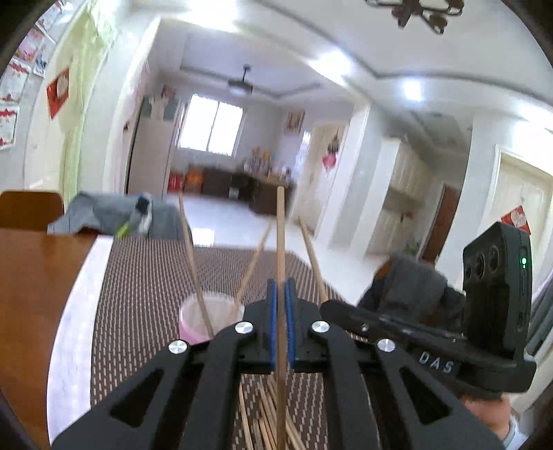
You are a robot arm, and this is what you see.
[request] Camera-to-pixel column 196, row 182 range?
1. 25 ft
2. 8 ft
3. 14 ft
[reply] 3
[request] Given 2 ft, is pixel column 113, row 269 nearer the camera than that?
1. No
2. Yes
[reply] 2
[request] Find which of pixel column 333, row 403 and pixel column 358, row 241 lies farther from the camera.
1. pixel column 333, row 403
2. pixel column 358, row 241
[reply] 2
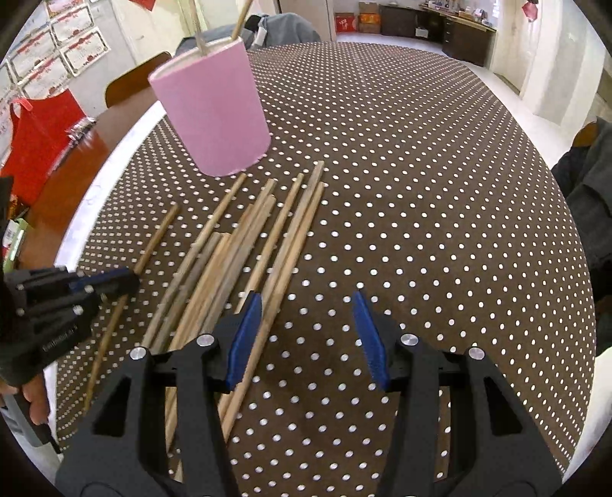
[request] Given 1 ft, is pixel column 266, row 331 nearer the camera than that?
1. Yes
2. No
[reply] 1
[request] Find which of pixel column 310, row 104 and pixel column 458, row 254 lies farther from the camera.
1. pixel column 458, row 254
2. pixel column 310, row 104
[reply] 2
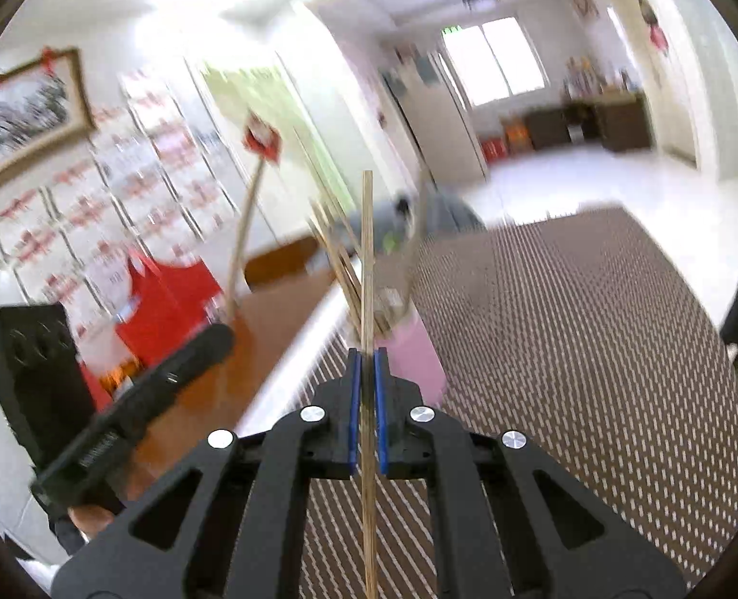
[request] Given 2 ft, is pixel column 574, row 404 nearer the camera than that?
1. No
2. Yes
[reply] 2
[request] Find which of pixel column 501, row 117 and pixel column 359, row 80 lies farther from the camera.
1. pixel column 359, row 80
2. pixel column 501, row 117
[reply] 2
